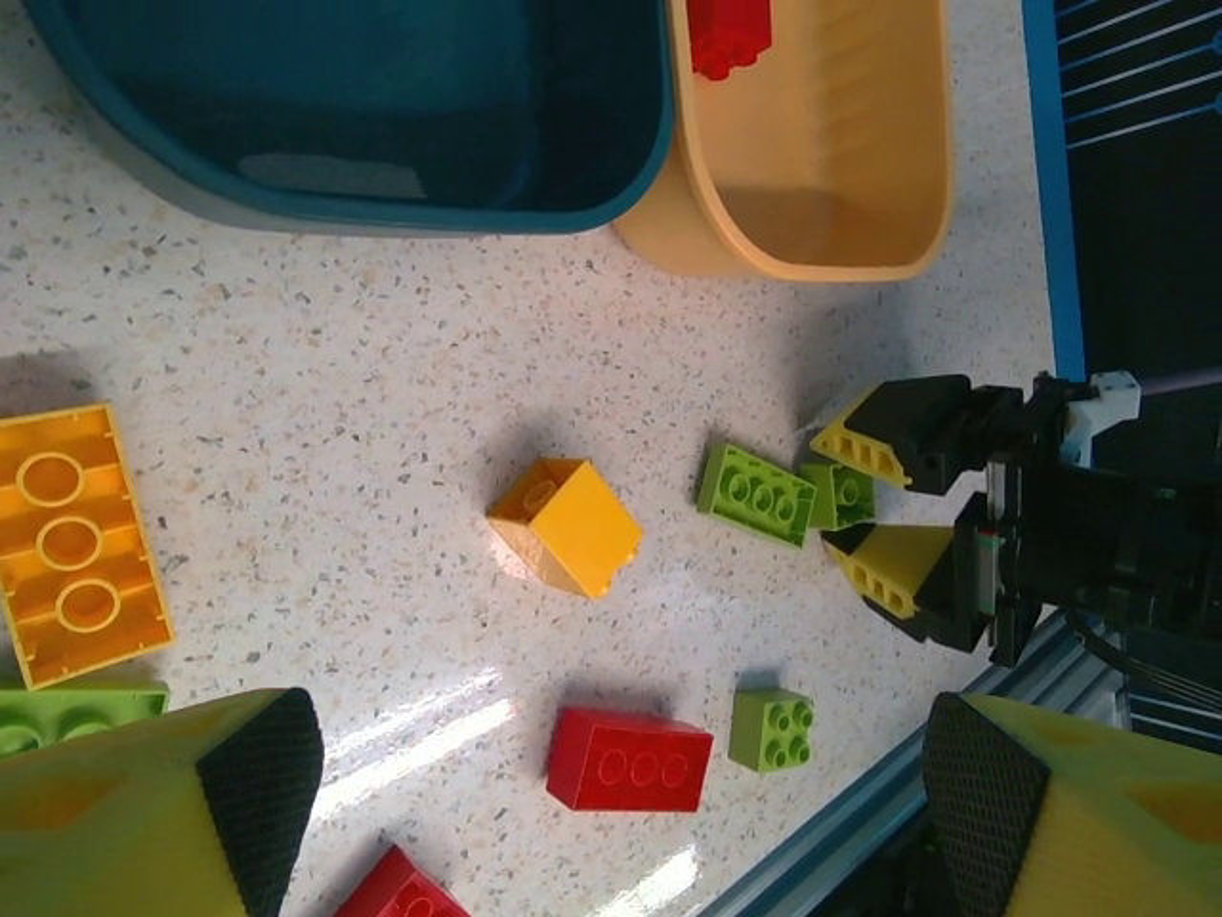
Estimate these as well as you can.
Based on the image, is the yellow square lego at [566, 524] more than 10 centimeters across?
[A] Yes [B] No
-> B
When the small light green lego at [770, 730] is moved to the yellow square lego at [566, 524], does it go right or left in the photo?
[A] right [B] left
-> B
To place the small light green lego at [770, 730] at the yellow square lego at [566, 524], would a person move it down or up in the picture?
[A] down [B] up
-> B
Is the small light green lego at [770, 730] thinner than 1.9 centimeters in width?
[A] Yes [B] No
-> B
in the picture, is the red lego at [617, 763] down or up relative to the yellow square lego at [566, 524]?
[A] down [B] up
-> A
